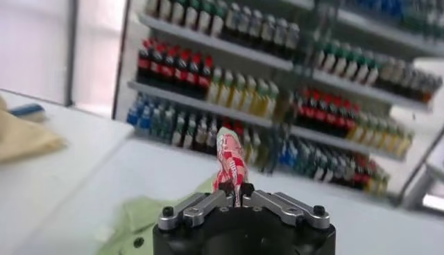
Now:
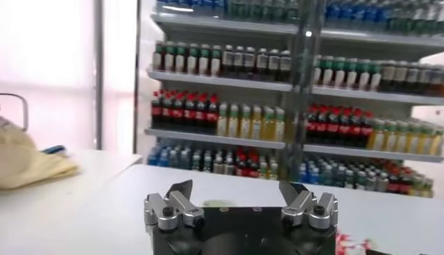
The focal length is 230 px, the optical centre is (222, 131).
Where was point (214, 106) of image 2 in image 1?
[208, 70]
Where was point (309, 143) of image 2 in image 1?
[295, 125]
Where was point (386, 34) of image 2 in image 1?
[397, 30]
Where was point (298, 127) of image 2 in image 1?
[290, 109]
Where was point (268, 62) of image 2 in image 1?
[275, 34]
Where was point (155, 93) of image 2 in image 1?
[144, 42]
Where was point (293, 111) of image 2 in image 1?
[288, 92]
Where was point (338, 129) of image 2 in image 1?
[326, 118]
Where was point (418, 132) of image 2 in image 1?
[393, 133]
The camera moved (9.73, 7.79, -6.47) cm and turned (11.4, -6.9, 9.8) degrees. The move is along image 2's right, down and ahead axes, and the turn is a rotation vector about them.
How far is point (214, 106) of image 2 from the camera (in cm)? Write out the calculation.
Same point in image 1: (208, 70)
Lens distortion: small
With the camera's turn undone = (208, 70) rotated by (-11.4, 6.9, -9.8) degrees = (230, 118)
Parallax in x = 230 - 214 = 16 px
Pixels from centre = 230 - 222 = 8 px
Depth = (focal length · move right - pixels from centre · move ahead) / parallax = (230 · 9.73 - 8 · (-6.47)) / 16 = (2237.9 - (-51.76)) / 16 = 2289.66 / 16 = 143.1 cm
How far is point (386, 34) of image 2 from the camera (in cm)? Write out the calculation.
Same point in image 1: (397, 30)
Lens distortion: small
With the camera's turn undone = (397, 30) rotated by (-11.4, 6.9, -9.8) degrees = (411, 43)
Parallax in x = 411 - 386 = 25 px
Pixels from centre = 411 - 222 = 189 px
Depth = (focal length · move right - pixels from centre · move ahead) / parallax = (230 · 9.73 - 189 · (-6.47)) / 25 = (2237.9 - (-1222.83)) / 25 = 3460.73 / 25 = 138.4 cm
